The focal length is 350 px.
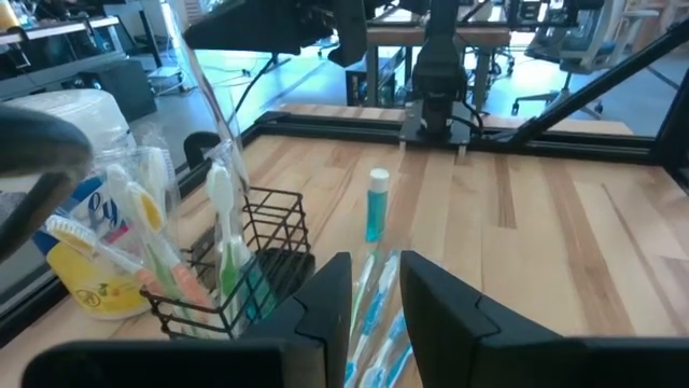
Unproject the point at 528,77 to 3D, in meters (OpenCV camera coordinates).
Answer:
(1.814, -1.203, 3.464)

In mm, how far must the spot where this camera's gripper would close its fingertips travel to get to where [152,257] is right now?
184

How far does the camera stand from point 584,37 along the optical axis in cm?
242.0

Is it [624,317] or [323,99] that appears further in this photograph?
[323,99]

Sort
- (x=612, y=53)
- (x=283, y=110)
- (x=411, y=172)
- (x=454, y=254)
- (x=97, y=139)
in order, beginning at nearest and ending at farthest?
1. (x=97, y=139)
2. (x=454, y=254)
3. (x=411, y=172)
4. (x=283, y=110)
5. (x=612, y=53)

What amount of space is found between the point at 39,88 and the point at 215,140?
3.100m

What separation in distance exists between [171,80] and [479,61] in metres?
3.296

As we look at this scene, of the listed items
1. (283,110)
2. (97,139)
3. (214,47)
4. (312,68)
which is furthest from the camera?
(312,68)

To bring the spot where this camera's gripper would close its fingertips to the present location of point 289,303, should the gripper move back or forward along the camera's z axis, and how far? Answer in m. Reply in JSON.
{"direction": "back", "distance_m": 0.039}

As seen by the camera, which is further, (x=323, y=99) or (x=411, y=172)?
(x=323, y=99)

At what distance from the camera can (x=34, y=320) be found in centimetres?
36.5

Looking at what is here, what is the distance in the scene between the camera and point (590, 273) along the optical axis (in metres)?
0.376

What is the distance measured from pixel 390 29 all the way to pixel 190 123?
2080mm

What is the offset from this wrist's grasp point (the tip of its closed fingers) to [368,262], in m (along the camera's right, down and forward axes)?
(0.015, 0.056, 0.295)

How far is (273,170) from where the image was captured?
2.009 ft

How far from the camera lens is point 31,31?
101.34 inches

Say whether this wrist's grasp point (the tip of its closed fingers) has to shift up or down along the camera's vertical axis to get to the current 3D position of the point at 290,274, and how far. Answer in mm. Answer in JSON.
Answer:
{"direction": "down", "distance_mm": 64}

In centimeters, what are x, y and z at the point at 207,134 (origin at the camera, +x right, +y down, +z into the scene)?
(-25.8, -11.7, 64.3)

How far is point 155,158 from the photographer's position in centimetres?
25.4

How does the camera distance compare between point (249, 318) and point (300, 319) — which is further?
point (249, 318)

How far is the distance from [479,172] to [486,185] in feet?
0.127

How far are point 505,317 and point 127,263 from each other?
26.2cm

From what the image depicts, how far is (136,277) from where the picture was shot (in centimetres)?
25.3

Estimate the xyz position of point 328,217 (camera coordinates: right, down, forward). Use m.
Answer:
(-0.025, 0.028, 0.491)

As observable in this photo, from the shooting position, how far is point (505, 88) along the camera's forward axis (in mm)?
3228

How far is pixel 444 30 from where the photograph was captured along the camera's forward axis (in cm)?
54.3

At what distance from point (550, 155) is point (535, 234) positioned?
0.224 meters
